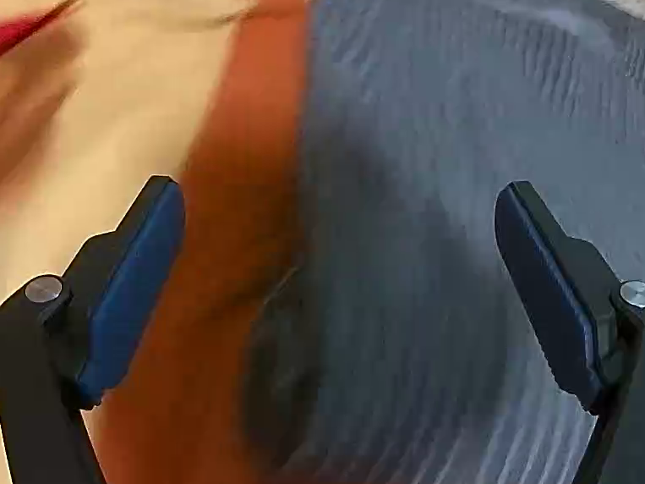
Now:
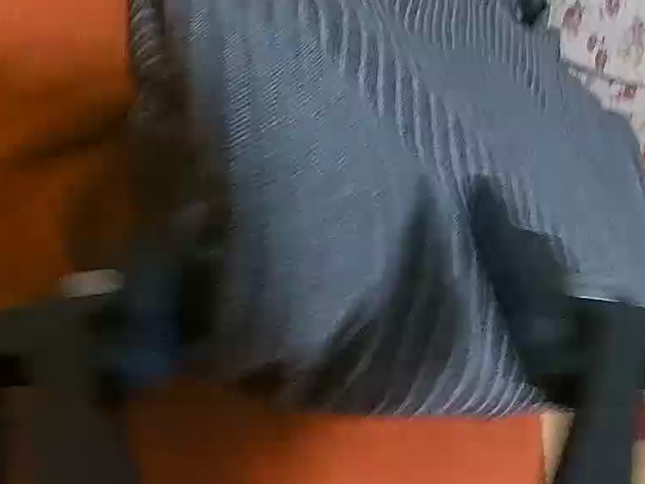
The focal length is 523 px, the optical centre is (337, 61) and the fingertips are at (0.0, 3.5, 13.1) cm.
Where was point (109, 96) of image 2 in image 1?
[289, 241]
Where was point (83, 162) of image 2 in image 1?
[263, 303]
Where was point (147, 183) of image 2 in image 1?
[303, 306]
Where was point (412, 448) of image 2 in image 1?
out of view
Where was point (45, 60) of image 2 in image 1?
[232, 213]
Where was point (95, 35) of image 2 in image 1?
[278, 187]
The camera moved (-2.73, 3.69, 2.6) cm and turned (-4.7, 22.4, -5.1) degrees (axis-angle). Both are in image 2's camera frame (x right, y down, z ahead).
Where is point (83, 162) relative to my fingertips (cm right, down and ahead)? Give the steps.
Match in image 1: (263, 303)
Lens distortion: too large to triangulate
Depth: about 12.0 cm
Right of the camera: about -6.5 cm
Down from the camera: about 2.6 cm
From the fingertips = (right, down, depth) - fingertips = (-6.5, 2.6, 12.0) - (0.0, 3.5, 13.1) = (-6.5, -0.9, -1.1) cm
Is that point where the fingertips would close? no
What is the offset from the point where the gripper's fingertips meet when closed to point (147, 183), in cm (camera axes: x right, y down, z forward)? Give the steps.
Match in image 1: (303, 306)
Lens distortion: too large to triangulate
Depth: about 12.4 cm
Right of the camera: about -4.8 cm
Down from the camera: about 3.1 cm
From the fingertips = (right, down, depth) - fingertips = (-4.8, 3.1, 12.4) - (0.0, 3.5, 13.1) = (-4.8, -0.4, -0.7) cm
Is that point where the fingertips would close? maybe
